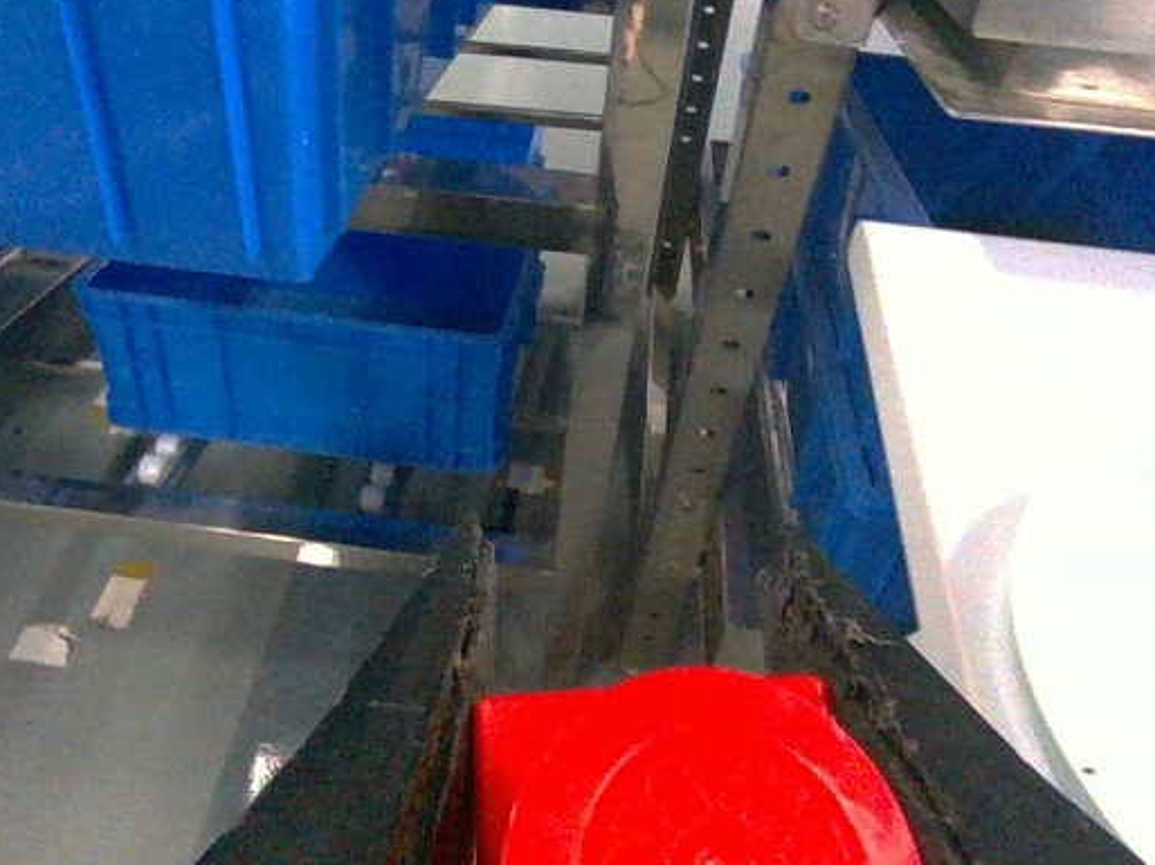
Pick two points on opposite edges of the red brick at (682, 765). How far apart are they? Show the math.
Real span ≈ 3.2 cm
Endpoints: (473, 765), (875, 765)
Span in the image = 875 − 473 = 402 px
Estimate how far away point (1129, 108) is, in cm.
38.2
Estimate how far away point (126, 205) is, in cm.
41.3
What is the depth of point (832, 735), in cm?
6.9
